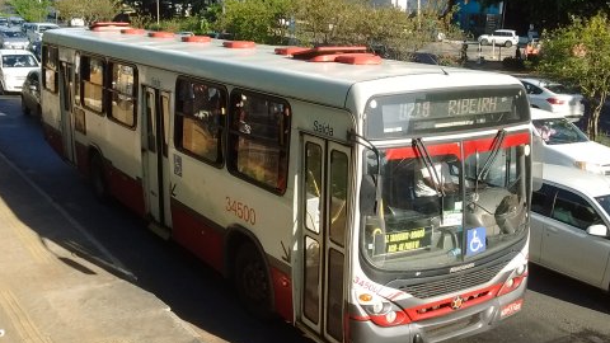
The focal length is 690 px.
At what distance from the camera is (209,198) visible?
863 centimetres

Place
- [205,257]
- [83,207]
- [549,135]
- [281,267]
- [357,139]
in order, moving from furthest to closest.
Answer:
[549,135] → [83,207] → [205,257] → [281,267] → [357,139]

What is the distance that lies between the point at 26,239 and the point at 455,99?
7.14 m

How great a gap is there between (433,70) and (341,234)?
1998 millimetres

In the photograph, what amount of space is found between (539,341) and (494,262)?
1680 mm

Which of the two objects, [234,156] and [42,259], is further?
[42,259]

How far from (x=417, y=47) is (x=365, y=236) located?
2057 cm

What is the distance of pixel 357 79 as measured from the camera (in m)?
6.30

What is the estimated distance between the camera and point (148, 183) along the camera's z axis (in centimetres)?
1045

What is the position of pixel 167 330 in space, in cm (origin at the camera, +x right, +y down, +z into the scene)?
(-152, 176, 771)

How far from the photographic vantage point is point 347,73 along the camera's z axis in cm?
687

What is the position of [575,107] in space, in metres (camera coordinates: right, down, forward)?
(9.32, -2.22, 23.83)

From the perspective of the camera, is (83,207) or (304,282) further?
(83,207)

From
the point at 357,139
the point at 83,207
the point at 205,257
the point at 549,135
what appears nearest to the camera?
the point at 357,139

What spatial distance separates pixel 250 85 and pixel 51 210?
19.9 feet

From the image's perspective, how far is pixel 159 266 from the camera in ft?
32.6

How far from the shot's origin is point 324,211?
639 cm

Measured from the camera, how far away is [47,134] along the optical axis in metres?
15.4

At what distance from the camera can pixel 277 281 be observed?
286 inches

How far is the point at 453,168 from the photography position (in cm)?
635

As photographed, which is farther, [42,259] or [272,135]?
[42,259]

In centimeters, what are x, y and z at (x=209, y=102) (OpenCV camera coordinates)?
(-117, -84, 848)

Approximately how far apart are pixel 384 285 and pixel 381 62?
2956 millimetres
